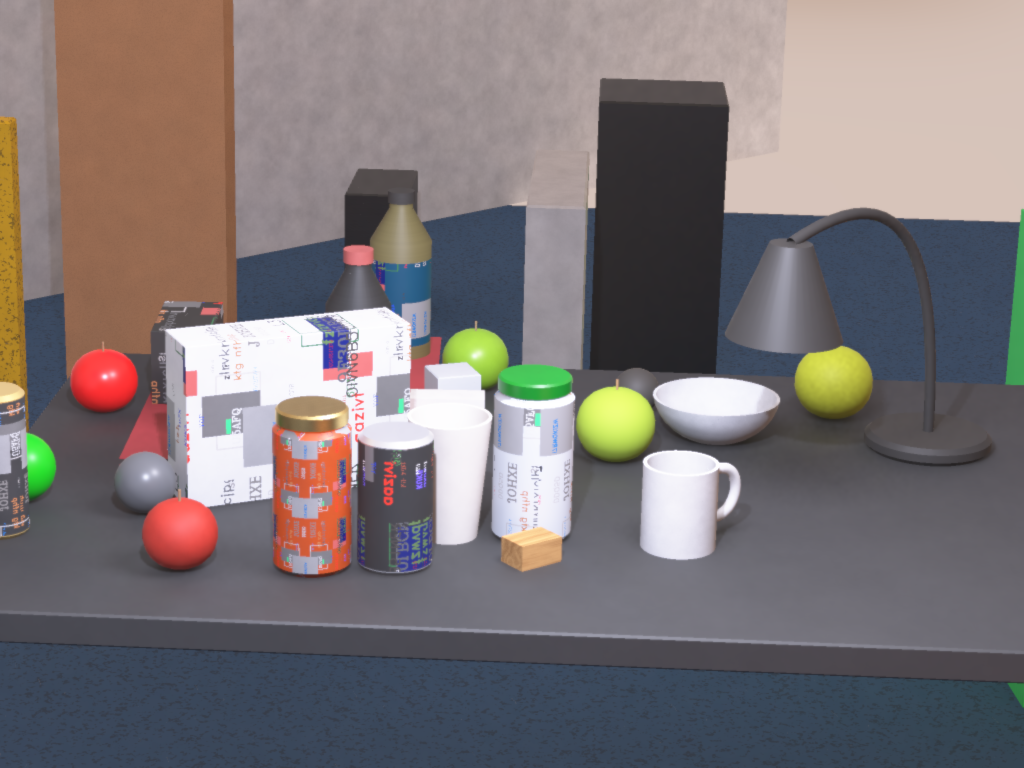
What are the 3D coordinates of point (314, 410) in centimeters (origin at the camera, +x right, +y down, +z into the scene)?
(-16.8, 2.3, 202.4)

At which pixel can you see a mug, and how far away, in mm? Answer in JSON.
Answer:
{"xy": [683, 503], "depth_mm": 2099}

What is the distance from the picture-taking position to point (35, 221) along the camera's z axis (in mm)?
5901

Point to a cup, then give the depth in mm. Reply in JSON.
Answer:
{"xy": [456, 467], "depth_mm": 2106}

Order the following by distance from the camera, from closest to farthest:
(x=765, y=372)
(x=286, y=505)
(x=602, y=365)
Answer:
(x=286, y=505) < (x=602, y=365) < (x=765, y=372)

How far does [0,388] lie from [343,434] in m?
0.322

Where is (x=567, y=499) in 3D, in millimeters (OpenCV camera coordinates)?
(50, 104, 2135)

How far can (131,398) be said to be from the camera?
8.102ft

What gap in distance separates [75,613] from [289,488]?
0.208 m

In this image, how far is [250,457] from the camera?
2.213 meters

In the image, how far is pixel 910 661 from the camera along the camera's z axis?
76.54 inches

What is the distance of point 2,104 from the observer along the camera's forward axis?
18.884ft

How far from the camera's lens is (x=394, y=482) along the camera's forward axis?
2032 mm

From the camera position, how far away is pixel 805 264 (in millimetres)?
2172

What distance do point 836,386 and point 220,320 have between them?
66.3 centimetres

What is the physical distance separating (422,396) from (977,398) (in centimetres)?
62.1

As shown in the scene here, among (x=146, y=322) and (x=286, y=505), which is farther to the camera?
(x=146, y=322)

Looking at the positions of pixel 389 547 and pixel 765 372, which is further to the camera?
pixel 765 372

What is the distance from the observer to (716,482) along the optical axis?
2.113 m
